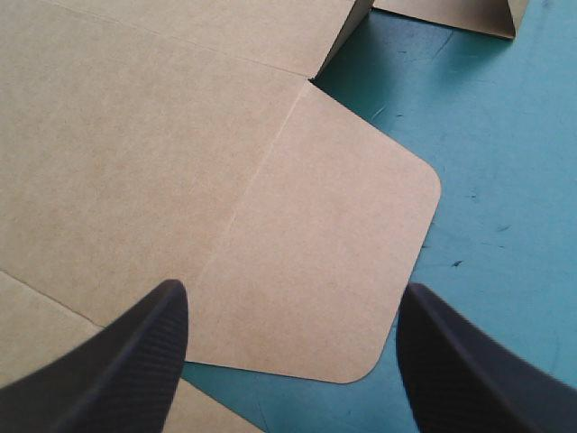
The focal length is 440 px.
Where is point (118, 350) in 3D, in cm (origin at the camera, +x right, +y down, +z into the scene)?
(-3.1, 2.9, 8.3)

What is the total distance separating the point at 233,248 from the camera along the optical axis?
0.813 ft

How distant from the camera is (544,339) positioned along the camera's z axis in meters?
0.211

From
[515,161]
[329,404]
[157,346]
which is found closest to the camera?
[157,346]

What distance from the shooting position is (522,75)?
286mm

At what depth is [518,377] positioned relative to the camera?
0.077 m

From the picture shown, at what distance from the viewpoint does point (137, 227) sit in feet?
0.852

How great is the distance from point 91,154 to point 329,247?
165 mm

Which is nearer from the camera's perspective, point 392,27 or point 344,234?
point 344,234

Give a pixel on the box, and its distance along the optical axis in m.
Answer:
(136, 135), 0.292 m

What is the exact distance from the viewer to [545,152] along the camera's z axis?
0.258 meters

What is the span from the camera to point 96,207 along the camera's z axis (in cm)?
26.9

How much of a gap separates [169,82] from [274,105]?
0.259 feet

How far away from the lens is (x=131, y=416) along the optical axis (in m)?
0.084

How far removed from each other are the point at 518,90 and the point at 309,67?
13.4 cm

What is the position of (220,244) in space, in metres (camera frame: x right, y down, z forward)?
(-0.038, 0.027, 0.250)

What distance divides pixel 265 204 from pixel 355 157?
0.062 metres

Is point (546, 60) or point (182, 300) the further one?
point (546, 60)
